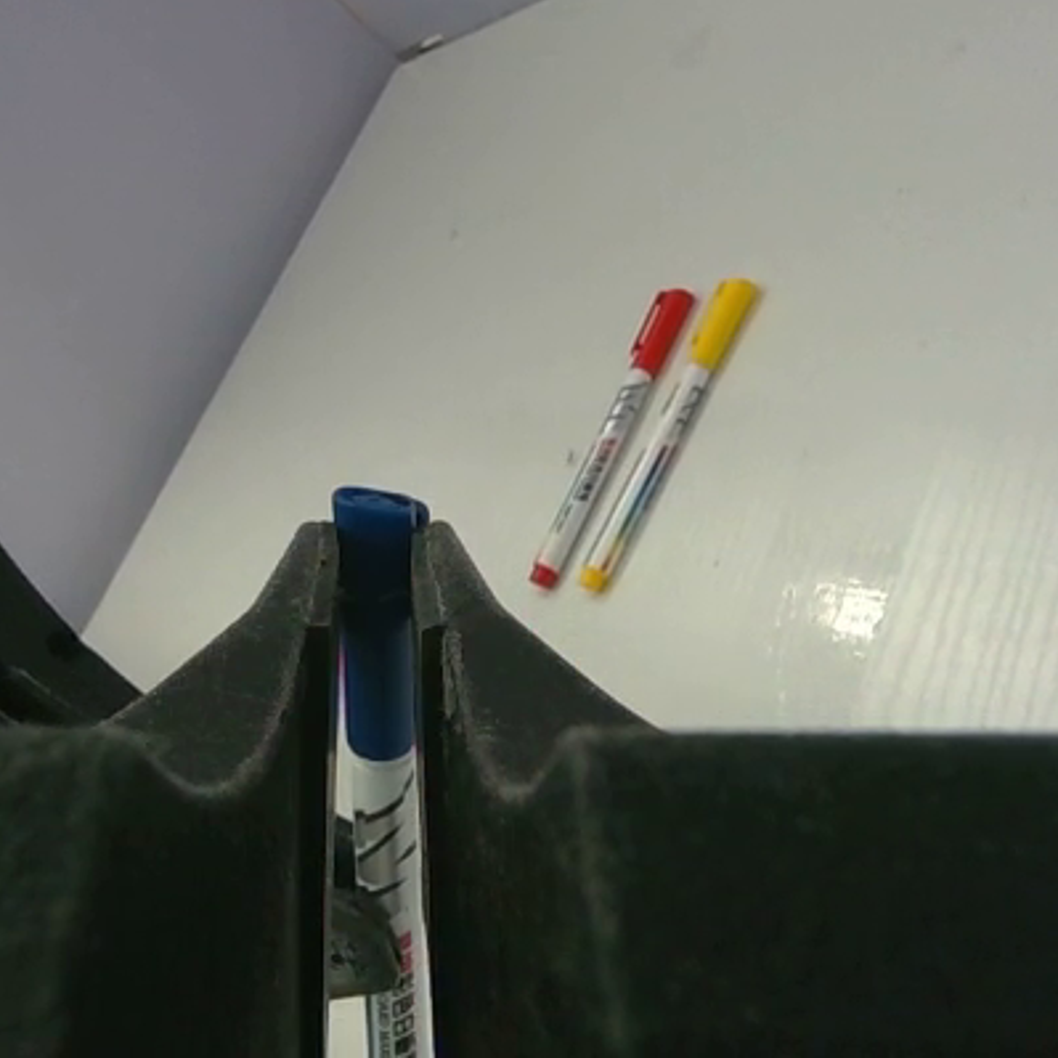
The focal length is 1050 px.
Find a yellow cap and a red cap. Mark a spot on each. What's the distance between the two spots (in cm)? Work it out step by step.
Yellow cap: at (730, 300), depth: about 41.8 cm
Red cap: at (666, 316), depth: about 44.2 cm
Gap across the image: about 2.0 cm
Depth gap = 44.2 - 41.8 = 2.4 cm
Total distance = sqrt(gap across the image^2 + depth gap^2) = sqrt(2.0^2 + 2.4^2) = 3.1 cm
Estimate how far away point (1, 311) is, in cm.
76.3
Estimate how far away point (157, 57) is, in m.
0.821
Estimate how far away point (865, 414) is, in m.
0.352
